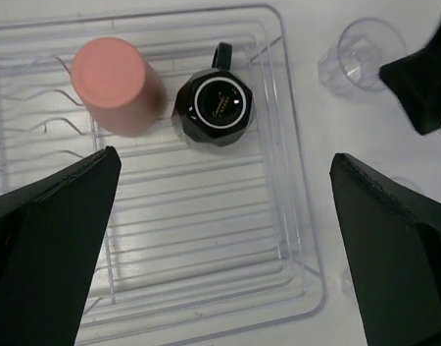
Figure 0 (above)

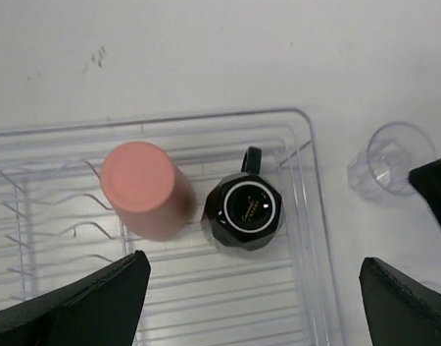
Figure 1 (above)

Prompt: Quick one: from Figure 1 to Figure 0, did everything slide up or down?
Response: Up

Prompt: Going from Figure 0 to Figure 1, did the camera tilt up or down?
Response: Up

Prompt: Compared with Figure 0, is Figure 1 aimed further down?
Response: No

